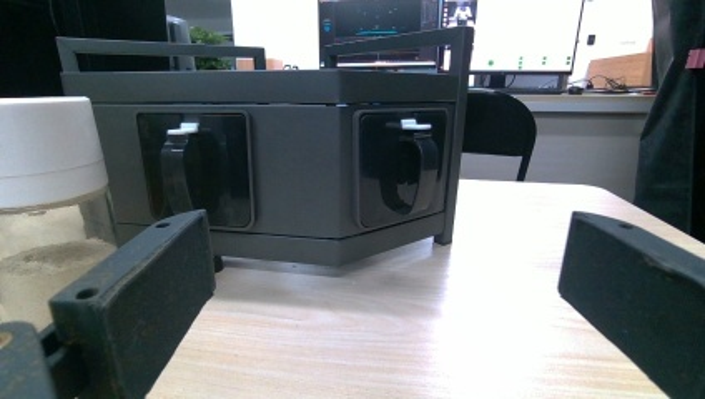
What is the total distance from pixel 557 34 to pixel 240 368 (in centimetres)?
193.4

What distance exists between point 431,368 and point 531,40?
1.857m

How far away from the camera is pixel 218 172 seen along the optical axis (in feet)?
0.856

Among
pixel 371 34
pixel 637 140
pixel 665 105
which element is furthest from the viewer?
pixel 371 34

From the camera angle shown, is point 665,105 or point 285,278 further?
point 665,105

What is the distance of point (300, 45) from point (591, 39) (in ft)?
9.596

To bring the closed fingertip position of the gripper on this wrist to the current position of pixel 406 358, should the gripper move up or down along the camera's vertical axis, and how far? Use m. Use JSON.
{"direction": "down", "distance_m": 0.076}

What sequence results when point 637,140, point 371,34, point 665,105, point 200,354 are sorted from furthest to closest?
point 371,34, point 637,140, point 665,105, point 200,354

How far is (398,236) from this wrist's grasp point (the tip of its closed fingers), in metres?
0.188

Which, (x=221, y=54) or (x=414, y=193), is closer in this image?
(x=414, y=193)

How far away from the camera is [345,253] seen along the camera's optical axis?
26.4 centimetres

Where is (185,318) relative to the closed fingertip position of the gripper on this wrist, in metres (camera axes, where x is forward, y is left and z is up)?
(-0.030, 0.047, -0.019)

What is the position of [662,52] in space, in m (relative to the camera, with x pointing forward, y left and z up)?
(1.138, -0.988, 0.470)

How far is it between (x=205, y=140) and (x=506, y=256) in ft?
0.868

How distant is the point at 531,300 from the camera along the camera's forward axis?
9.82 inches

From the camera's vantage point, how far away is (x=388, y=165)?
0.267 m

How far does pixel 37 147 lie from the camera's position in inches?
6.50

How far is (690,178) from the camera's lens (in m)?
1.130

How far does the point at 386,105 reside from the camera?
10.04 inches

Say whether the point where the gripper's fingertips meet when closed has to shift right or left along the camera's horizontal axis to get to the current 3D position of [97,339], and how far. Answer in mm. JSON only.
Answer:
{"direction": "left", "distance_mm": 50}

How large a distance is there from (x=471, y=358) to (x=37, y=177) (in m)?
0.232

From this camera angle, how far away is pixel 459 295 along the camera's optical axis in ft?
0.839

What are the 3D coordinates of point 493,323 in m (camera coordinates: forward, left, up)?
(0.222, -0.088, -0.076)

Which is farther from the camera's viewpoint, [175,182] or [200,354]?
[175,182]

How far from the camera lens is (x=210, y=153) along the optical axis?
0.255 meters

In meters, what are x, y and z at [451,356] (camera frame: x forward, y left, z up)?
(0.194, -0.054, -0.084)

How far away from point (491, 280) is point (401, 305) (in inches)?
3.24
